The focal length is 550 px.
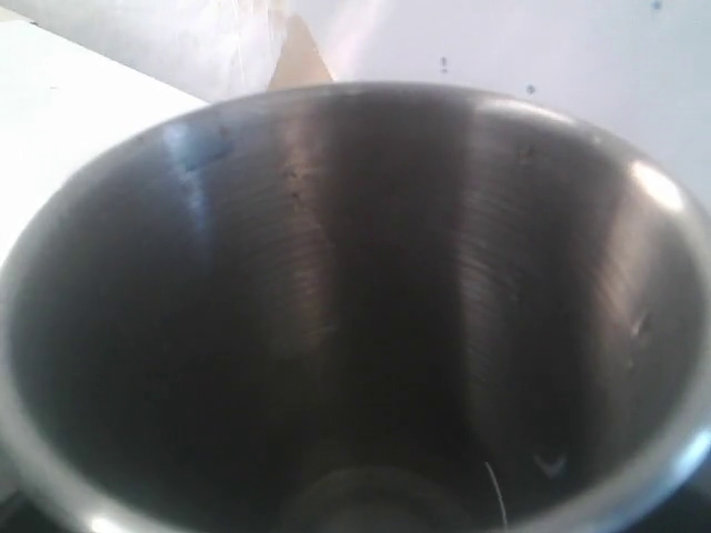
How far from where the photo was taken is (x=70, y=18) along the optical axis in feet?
2.474

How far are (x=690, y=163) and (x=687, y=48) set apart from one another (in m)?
0.064

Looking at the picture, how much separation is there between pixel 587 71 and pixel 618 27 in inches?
1.14

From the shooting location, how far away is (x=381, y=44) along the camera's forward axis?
43.3 centimetres

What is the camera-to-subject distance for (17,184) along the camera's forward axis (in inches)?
17.55

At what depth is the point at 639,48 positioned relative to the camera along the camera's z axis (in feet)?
1.028

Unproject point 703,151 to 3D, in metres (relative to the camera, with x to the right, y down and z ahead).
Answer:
(0.198, -0.051, 0.312)

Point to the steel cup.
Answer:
(357, 289)

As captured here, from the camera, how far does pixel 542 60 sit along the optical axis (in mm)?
352

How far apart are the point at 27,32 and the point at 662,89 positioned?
857mm

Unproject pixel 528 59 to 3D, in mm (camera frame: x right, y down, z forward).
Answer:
(113, -118, 357)

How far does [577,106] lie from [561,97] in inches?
0.45

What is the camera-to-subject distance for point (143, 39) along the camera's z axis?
660 millimetres

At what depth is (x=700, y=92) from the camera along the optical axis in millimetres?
302

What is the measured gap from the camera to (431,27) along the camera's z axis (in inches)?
15.60
